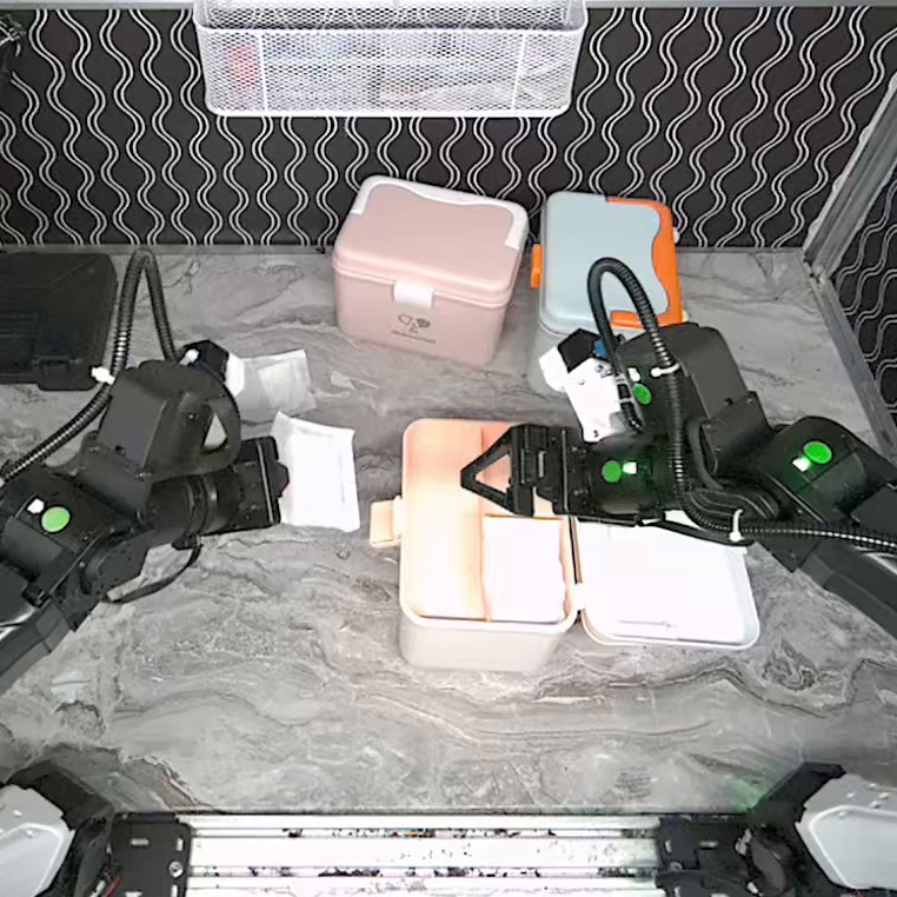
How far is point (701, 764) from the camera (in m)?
0.819
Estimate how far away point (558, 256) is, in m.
1.050
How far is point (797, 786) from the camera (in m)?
0.679
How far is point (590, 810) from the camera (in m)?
0.804
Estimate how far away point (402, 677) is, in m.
0.870
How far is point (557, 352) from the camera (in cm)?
70.4
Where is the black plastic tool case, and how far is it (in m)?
(42, 317), 1.092 m
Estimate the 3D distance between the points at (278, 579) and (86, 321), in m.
0.417
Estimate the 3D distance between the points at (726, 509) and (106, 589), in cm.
37.3
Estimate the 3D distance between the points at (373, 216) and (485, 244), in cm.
14.0
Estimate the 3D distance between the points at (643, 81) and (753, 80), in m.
0.135
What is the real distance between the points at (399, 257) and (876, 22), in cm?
60.6
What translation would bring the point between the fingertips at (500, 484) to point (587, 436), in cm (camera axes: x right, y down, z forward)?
5.3, -4.8, -7.5
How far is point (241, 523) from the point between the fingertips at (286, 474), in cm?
10.4
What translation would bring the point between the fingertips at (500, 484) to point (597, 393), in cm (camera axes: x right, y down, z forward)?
6.5, -7.9, -5.8
